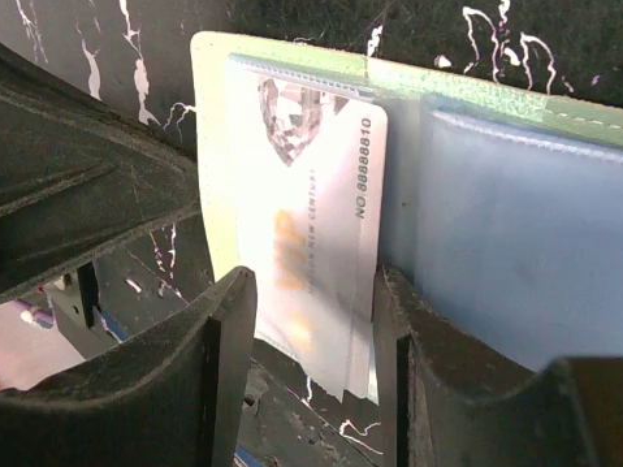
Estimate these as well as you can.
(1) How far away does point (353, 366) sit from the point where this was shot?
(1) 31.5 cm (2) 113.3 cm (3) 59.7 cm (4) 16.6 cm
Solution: (4) 16.6 cm
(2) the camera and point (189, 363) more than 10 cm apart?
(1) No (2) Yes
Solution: (1) No
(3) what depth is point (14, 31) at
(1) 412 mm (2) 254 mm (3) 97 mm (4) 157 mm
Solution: (2) 254 mm
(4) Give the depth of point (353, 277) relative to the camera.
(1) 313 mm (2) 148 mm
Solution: (2) 148 mm
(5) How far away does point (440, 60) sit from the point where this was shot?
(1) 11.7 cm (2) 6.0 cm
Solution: (1) 11.7 cm
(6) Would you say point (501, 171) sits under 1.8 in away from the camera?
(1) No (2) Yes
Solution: (1) No
